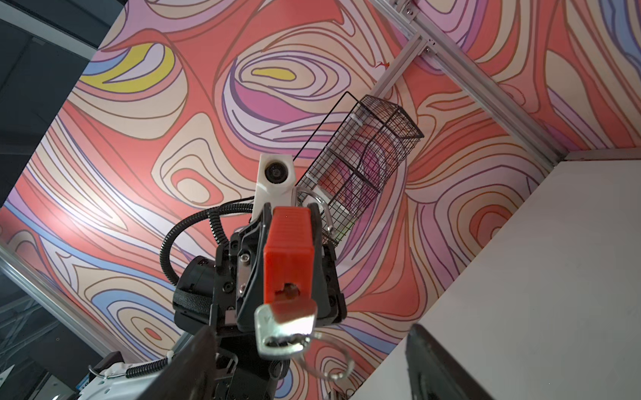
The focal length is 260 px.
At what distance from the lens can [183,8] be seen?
0.556m

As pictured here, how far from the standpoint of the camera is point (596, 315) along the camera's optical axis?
1.093 feet

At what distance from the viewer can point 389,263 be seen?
63.5 cm

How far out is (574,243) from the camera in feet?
1.354

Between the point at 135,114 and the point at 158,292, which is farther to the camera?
the point at 158,292

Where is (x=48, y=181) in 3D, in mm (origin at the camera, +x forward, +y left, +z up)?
(599, 679, 45)

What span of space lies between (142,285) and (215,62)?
55.0 cm

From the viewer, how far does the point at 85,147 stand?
58.8cm

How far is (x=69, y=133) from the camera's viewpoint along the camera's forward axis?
0.583 m

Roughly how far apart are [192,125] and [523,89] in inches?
27.95

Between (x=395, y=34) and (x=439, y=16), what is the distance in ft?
0.290

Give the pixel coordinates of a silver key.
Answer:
(285, 327)

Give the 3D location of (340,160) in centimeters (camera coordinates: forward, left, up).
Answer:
(56.5, -4.3, 8.4)

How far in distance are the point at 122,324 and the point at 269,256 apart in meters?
0.784

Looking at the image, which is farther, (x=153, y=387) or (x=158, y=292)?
(x=158, y=292)

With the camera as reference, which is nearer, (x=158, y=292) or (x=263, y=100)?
(x=263, y=100)

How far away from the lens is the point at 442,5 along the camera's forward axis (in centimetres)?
49.1

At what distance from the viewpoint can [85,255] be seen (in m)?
0.625
